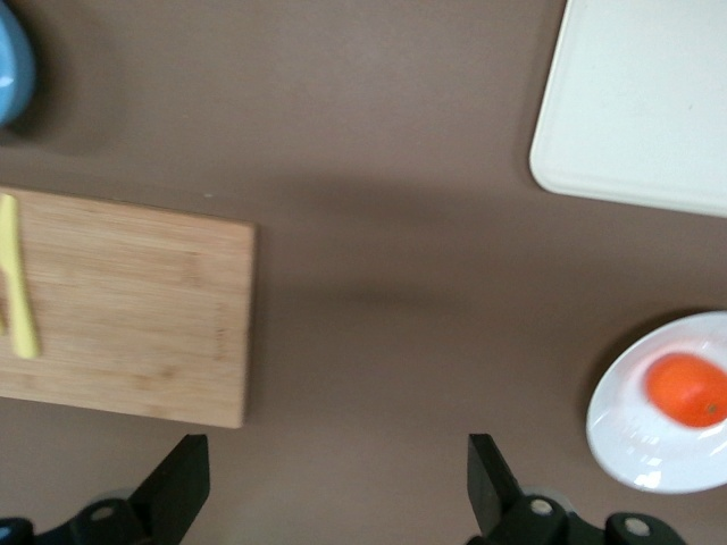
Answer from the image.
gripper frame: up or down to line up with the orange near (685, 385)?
down
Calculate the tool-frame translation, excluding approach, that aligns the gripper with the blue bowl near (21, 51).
left: 26.3 centimetres, up: 22.3 centimetres
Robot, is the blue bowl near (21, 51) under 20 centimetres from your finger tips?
no
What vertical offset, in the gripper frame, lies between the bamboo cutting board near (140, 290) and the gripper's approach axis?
up: 2.5 centimetres
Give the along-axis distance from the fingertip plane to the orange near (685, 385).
26.1 centimetres
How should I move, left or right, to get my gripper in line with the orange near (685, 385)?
right
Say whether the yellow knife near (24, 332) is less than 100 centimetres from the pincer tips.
yes
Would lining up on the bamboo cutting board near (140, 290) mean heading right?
no
